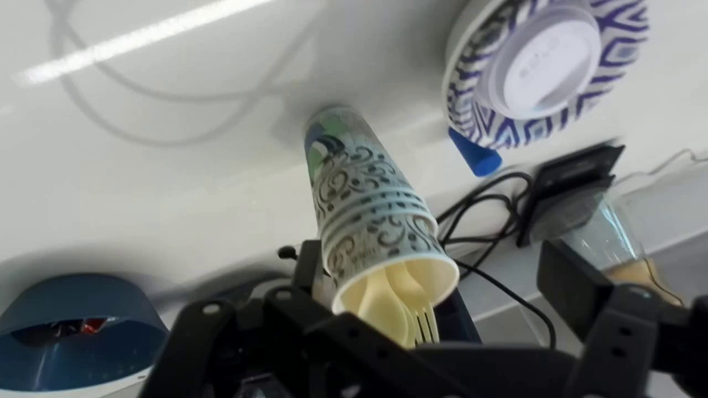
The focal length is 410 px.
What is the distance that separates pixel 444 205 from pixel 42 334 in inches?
18.83

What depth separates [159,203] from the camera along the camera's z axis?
0.388 m

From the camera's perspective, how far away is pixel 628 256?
0.581 metres

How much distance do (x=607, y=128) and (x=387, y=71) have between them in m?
0.343

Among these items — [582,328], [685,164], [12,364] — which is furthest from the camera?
[685,164]

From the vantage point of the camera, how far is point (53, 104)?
281 millimetres

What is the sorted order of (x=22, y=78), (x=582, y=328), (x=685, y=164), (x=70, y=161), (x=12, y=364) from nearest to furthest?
(x=582, y=328)
(x=22, y=78)
(x=70, y=161)
(x=12, y=364)
(x=685, y=164)

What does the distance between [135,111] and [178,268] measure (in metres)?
0.236

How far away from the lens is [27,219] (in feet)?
1.163

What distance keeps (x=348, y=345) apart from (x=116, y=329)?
0.551 metres

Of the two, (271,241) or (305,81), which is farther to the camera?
(271,241)

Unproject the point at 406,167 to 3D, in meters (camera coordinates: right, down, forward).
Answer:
(0.057, -0.040, 0.459)

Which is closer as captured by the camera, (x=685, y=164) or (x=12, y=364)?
(x=12, y=364)

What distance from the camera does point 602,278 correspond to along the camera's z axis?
0.128 m

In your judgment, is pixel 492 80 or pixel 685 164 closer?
pixel 492 80

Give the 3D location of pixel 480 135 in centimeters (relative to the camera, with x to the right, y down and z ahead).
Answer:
(10.1, -5.4, 32.9)

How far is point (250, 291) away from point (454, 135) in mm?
331

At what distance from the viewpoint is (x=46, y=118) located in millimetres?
287

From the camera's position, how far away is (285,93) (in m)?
0.333

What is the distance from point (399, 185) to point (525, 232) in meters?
0.408

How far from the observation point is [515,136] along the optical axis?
0.351 metres

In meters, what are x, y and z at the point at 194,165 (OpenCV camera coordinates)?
(-0.145, -0.033, 0.364)

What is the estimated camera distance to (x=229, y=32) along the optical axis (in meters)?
0.278
